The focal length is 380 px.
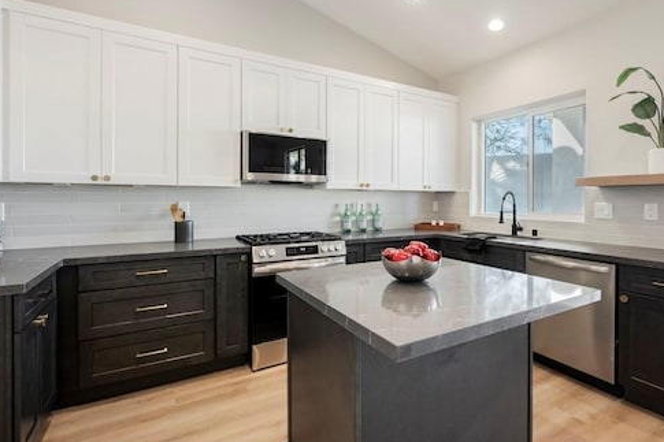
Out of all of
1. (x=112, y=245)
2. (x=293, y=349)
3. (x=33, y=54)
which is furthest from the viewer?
(x=112, y=245)

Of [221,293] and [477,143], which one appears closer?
[221,293]

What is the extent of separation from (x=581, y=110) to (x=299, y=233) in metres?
2.66

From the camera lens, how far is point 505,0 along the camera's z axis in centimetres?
284

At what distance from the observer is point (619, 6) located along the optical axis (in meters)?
2.62

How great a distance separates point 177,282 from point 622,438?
270 centimetres

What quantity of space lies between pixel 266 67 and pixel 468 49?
203 cm

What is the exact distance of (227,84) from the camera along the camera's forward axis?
9.63 ft

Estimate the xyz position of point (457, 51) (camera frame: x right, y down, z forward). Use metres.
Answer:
(1.29, -1.73, 3.67)

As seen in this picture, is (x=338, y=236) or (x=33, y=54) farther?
(x=338, y=236)

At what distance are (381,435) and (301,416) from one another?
0.50m

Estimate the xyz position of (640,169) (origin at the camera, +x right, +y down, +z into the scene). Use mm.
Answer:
(2214, -375, 2555)

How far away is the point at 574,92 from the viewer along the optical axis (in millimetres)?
2972

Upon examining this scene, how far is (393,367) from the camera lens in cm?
128

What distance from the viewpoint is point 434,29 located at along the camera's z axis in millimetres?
3441

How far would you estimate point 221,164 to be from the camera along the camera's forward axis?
117 inches

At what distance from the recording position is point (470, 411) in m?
1.45

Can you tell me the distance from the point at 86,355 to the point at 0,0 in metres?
2.12

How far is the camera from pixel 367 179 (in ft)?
11.9

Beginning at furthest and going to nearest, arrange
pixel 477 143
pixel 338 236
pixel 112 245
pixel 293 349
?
pixel 477 143 → pixel 338 236 → pixel 112 245 → pixel 293 349

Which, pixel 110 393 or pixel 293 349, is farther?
pixel 110 393

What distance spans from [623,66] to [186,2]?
347 cm

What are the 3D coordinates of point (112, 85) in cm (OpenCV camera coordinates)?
(-145, -91, 258)
